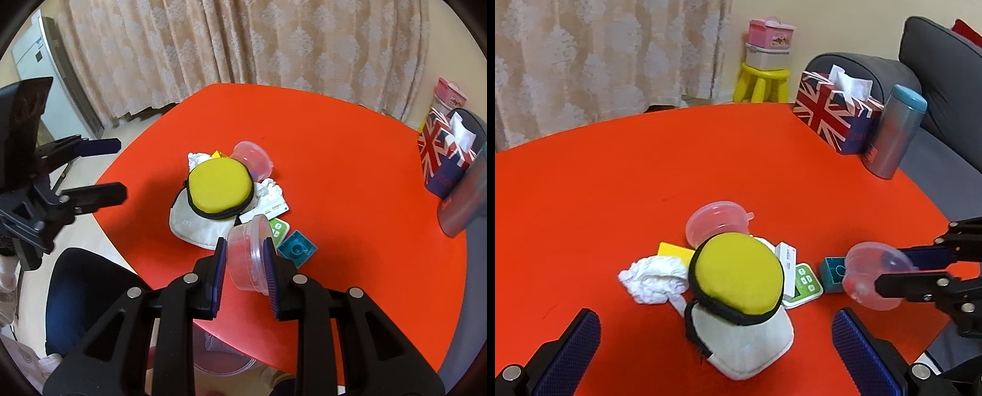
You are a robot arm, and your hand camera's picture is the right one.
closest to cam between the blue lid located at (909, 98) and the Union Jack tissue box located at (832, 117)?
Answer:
blue lid
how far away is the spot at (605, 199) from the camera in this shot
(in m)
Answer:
0.308
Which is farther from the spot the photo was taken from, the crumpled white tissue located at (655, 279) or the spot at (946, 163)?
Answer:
spot at (946, 163)
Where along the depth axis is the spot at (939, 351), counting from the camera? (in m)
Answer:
0.614
